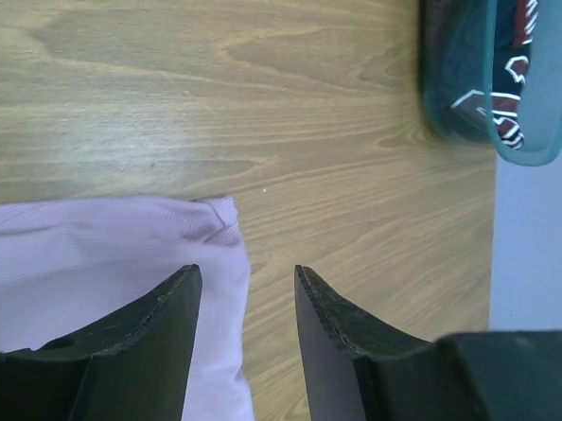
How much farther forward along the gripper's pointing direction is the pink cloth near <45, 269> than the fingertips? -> Still 20 millimeters.
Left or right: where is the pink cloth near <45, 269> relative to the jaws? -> Looks like left.
